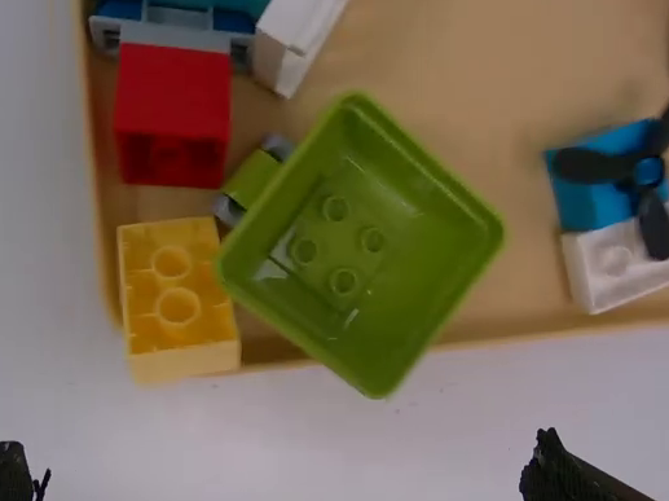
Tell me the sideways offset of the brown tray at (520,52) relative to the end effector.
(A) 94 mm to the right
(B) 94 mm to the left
A
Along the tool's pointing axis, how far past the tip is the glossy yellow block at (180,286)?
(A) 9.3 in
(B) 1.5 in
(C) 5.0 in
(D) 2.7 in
D
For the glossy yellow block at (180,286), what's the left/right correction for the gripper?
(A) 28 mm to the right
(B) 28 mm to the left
B
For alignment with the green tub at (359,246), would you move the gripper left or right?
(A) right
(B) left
A
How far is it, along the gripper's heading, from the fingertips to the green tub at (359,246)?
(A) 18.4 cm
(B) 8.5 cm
B
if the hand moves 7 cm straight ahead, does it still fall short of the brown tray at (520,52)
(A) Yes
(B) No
A
